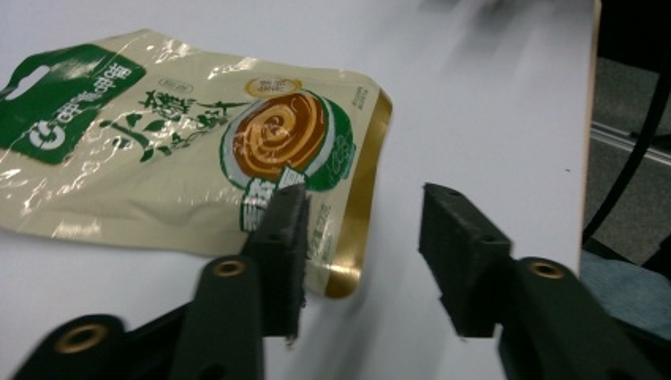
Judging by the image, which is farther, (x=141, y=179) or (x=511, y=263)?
(x=141, y=179)

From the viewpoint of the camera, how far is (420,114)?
196mm

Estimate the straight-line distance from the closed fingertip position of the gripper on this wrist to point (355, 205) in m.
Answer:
0.031

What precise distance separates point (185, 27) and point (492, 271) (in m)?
0.246

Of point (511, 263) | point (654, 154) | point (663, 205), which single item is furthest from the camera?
point (654, 154)

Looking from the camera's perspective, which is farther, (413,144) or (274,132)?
(413,144)

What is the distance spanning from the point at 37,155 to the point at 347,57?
0.171 metres

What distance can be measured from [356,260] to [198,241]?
63 mm

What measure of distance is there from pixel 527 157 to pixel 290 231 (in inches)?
6.16

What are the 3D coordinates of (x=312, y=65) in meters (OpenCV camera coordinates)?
(-0.014, -0.078, 0.214)

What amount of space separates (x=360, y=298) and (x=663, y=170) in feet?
4.428

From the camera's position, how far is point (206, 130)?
16.0 cm

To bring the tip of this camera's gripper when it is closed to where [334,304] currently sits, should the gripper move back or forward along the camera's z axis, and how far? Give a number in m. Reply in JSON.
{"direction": "forward", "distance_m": 0.020}

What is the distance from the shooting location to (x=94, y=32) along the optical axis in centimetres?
22.4

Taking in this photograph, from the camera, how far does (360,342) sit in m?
0.126

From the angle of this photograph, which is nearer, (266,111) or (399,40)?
(266,111)

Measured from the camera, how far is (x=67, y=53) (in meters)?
0.176

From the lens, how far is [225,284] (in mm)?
63

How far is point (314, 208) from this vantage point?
0.446 feet

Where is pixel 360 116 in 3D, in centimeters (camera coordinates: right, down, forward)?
(1.3, -3.9, 18.1)

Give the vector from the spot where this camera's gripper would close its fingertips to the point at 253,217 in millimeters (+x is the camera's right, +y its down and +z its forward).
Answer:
(-41, 3, 19)

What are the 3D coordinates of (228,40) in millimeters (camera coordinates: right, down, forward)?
(-70, -99, 225)

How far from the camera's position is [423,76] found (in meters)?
0.216

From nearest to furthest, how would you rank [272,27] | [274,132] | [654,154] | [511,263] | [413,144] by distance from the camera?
[511,263] < [274,132] < [413,144] < [272,27] < [654,154]

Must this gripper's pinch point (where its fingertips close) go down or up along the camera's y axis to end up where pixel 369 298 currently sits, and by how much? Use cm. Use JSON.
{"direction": "down", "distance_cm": 3.5}

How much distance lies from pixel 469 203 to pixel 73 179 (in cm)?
15.2

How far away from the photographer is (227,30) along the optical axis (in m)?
0.232
